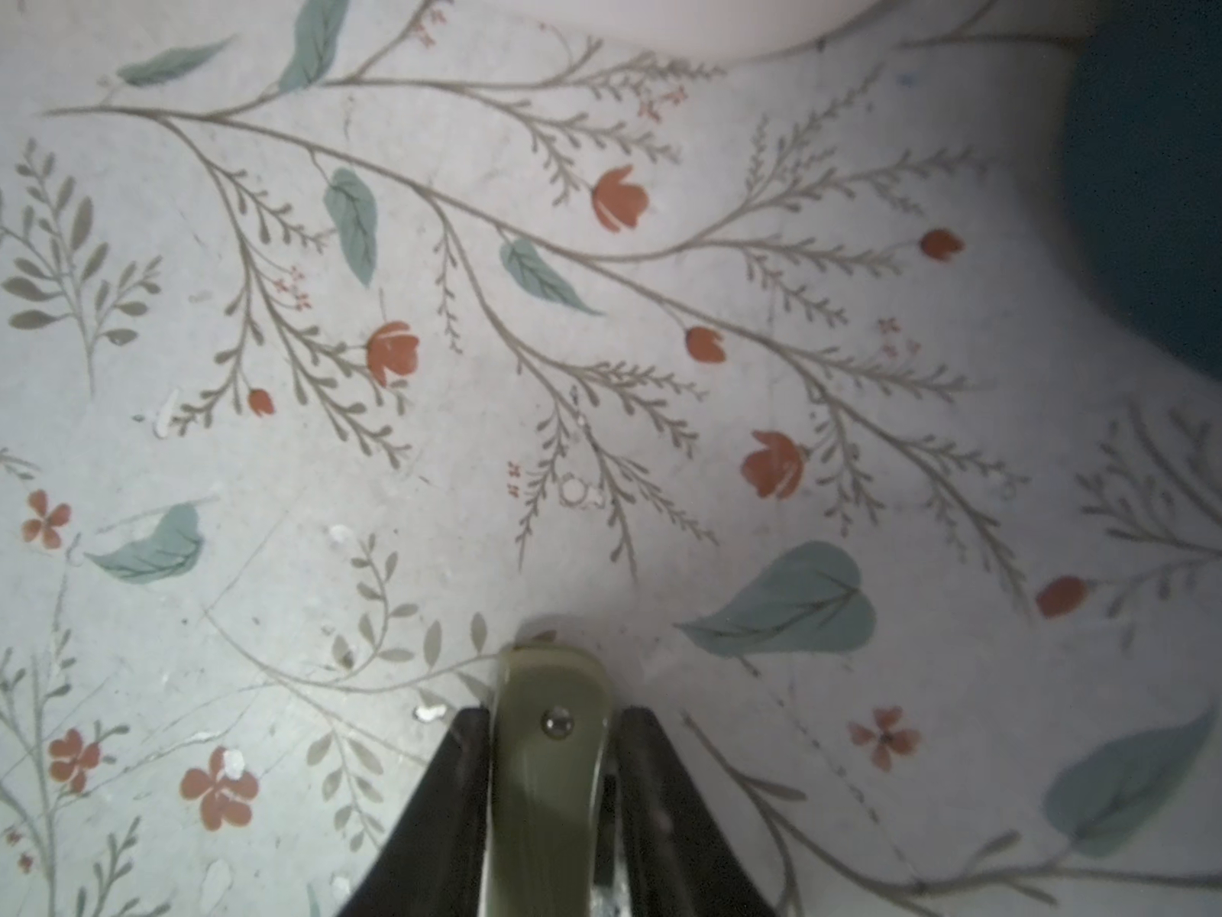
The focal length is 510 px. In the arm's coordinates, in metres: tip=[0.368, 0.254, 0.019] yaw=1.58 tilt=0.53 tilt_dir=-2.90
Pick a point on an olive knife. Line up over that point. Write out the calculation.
Olive knife: pixel (553, 691)
Going straight down, the gripper lands at: (556, 743)
Error right in the picture: about 0.000 m
Error up in the picture: about 0.011 m
Picture right, in the arm's axes = (cos(yaw), sin(yaw)) = (cos(1.58), sin(1.58)) = (-0.009, 1.000)
Picture up, in the arm's axes = (-sin(yaw), cos(yaw)) = (-1.000, -0.009)
Move = error right * picture right + error up * picture up = 0.000 * (-0.009, 1.000) + 0.011 * (-1.000, -0.009) = (-0.011, 0.000) m
New position = tip + move = (0.368, 0.254) + (-0.011, 0.000) = (0.357, 0.254) m
Length of the move = sqrt((-0.011)^2 + 0.000^2) = 0.011 m
Already lined up (within 0.02 m)? 0.011 < 0.02, so yes
